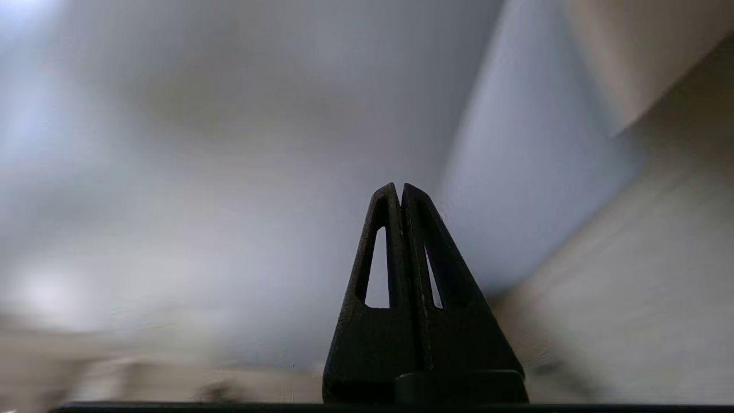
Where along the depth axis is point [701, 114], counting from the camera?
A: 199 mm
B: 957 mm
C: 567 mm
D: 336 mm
B
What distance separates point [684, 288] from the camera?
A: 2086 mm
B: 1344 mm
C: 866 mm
C
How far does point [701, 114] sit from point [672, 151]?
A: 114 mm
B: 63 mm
A
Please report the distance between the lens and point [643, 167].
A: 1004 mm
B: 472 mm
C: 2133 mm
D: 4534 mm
A
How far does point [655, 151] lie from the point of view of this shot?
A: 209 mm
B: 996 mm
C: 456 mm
B
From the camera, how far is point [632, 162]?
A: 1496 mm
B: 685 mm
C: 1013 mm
C
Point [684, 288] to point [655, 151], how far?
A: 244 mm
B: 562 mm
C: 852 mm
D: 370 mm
D
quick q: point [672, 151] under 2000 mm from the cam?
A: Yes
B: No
A
